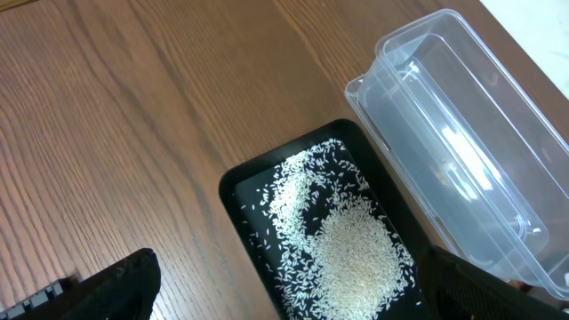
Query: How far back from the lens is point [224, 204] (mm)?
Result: roughly 342 mm
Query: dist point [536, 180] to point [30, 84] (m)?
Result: roughly 0.648 m
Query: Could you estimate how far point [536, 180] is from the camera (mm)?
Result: roughly 366 mm
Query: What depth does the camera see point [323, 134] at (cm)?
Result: roughly 38.4 cm
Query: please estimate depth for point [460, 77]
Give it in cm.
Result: roughly 38.3 cm
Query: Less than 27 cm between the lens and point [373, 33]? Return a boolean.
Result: false
